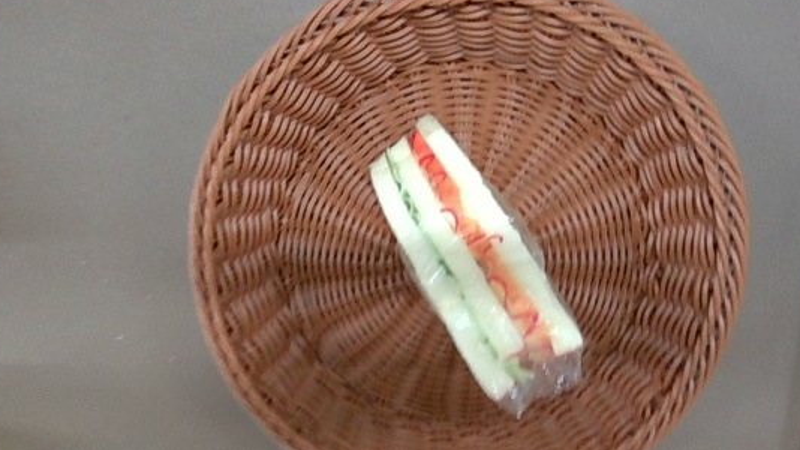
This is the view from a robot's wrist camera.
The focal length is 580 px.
Q: Quick one: is the round reddish-brown basket seen at (577,111) under 20 cm wide? True or false?
A: False
